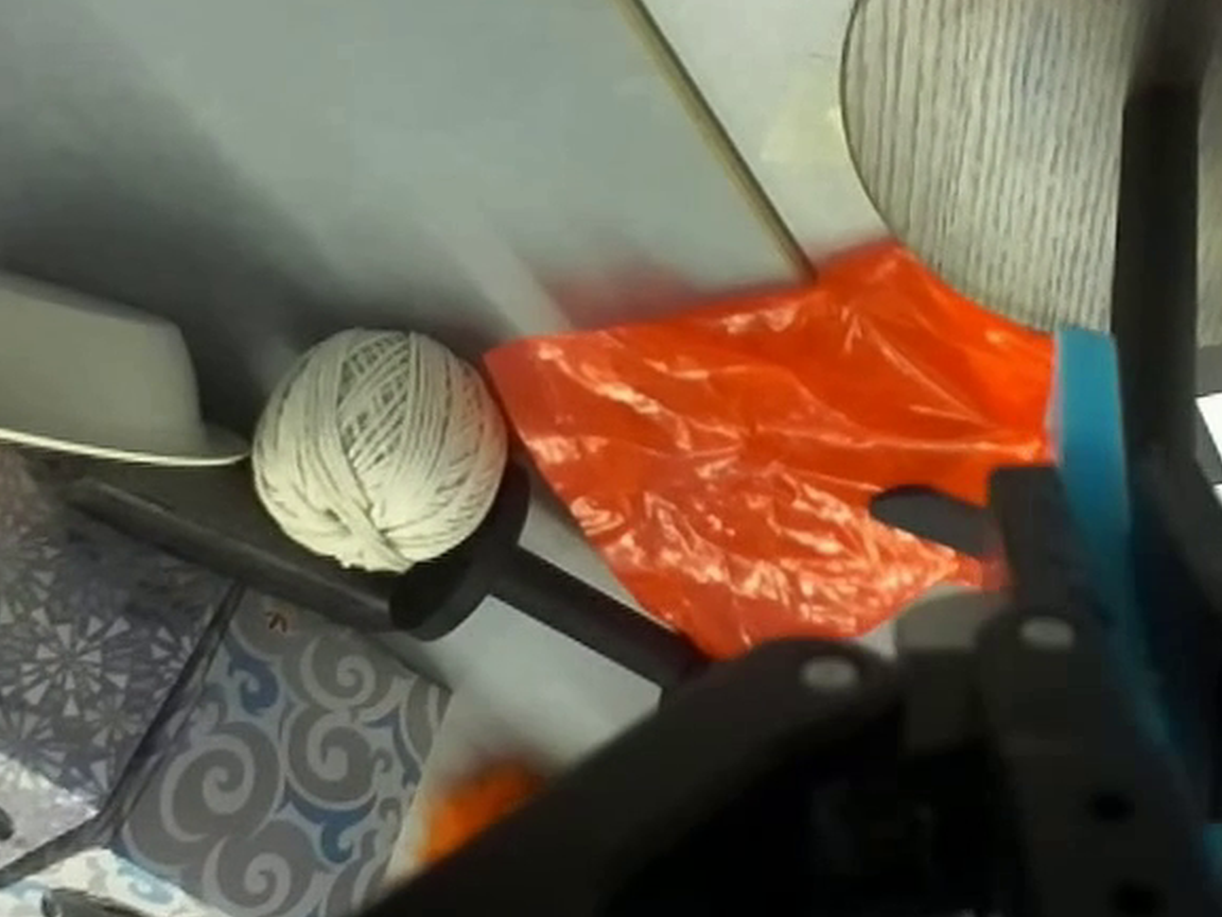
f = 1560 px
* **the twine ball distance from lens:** 486 millimeters
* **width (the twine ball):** 77 millimeters
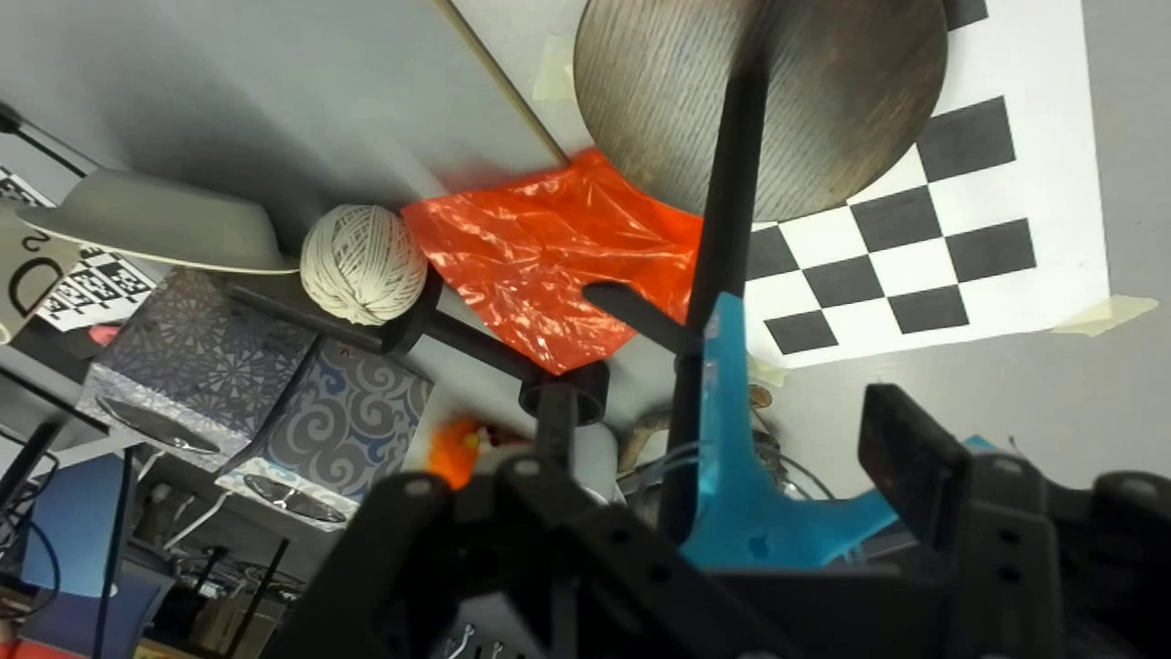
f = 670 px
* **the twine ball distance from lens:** 416 millimeters
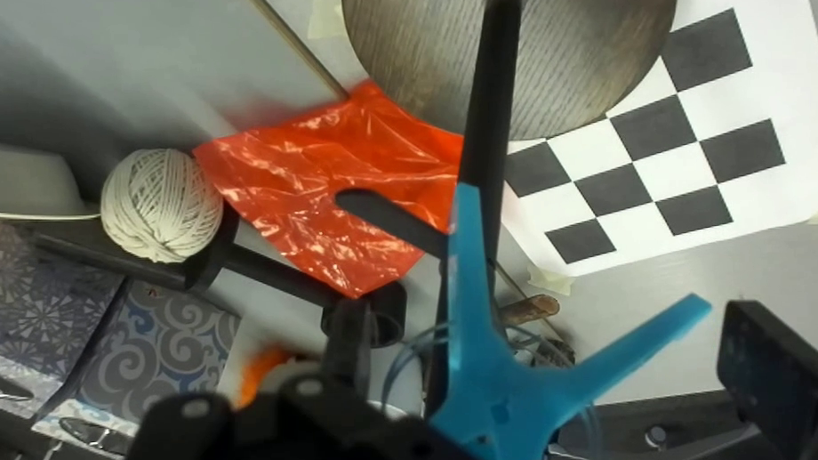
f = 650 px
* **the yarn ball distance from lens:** 424 millimeters
